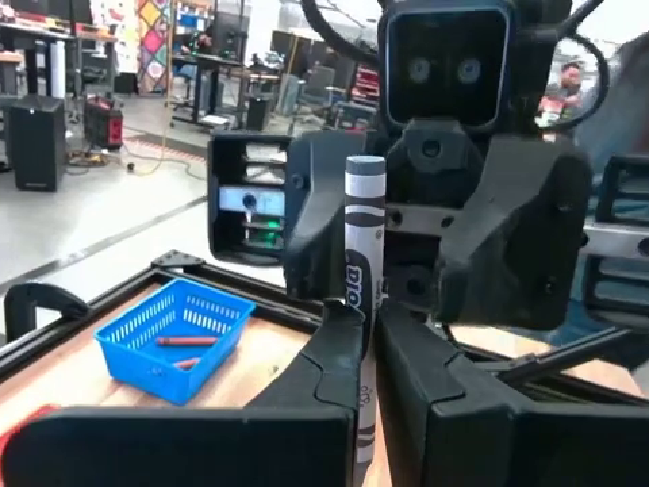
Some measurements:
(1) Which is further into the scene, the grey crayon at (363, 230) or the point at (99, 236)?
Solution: The point at (99, 236) is farther.
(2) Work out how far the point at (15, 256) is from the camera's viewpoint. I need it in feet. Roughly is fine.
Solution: It's roughly 8 ft from the lens.
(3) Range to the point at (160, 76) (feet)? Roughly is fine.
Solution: 16 ft, roughly.
